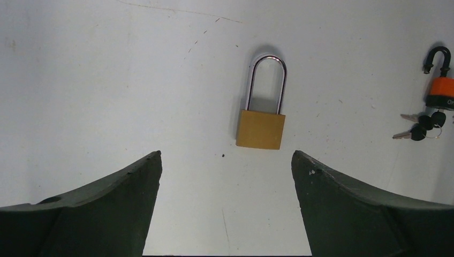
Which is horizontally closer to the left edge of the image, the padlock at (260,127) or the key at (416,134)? The padlock
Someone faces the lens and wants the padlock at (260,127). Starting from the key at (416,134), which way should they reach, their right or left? Right
